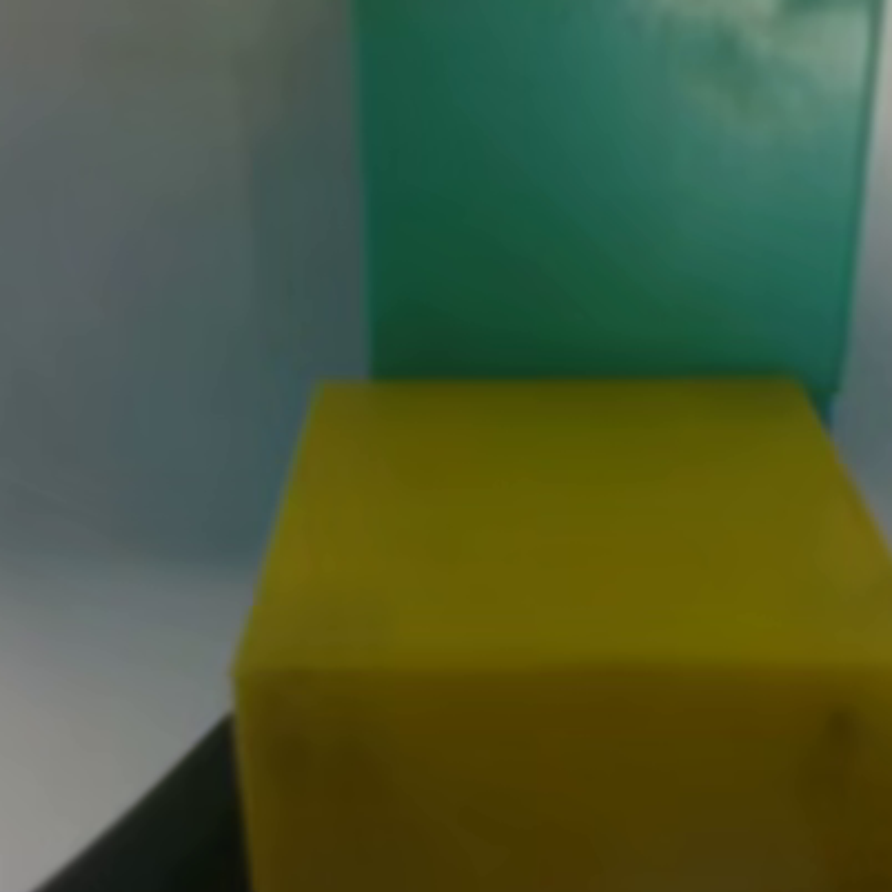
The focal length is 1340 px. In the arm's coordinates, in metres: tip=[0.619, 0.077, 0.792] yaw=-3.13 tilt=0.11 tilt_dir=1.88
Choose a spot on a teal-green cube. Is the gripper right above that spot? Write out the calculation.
Teal-green cube: at (617, 100)
Spot straight below the gripper: (559, 475)
Offset right in the picture ≈ 0.005 m
Offset up in the picture ≈ 0.055 m
Picture right, in the arm's axes = (cos(yaw), sin(yaw)) = (cos(-3.13), sin(-3.13)) = (-1.000, -0.012)
Picture up, in the arm's axes = (-sin(yaw), cos(yaw)) = (0.012, -1.000)
Move = offset right × picture right + offset up × picture up = 0.005 × (-1.000, -0.012) + 0.055 × (0.012, -1.000) = (-0.004, -0.055) m
New position = tip + move = (0.619, 0.077) + (-0.004, -0.055) = (0.615, 0.022) m
Distance to move = √((-0.004)² + (-0.055)²) = 0.055 m
Lined up (within 0.02 m)? 0.055 ≥ 0.02, so no
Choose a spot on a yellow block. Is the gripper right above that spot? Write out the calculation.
Yellow block: at (593, 662)
Spot straight below the gripper: (559, 475)
Offset right in the picture ≈ -0.001 m
Offset up in the picture ≈ 0.029 m, ignoring height (the point only appears below the landing spot because of the viewpoint)
Picture right, in the arm's axes = (cos(yaw), sin(yaw)) = (cos(-3.13), sin(-3.13)) = (-1.000, -0.012)
Picture up, in the arm's axes = (-sin(yaw), cos(yaw)) = (0.012, -1.000)
Move = offset right × picture right + offset up × picture up = -0.001 × (-1.000, -0.012) + 0.029 × (0.012, -1.000) = (0.001, -0.029) m
New position = tip + move = (0.619, 0.077) + (0.001, -0.029) = (0.620, 0.048) m
Distance to move = √(0.001² + (-0.029)²) = 0.029 m
Lined up (within 0.02 m)? 0.029 ≥ 0.02, so no
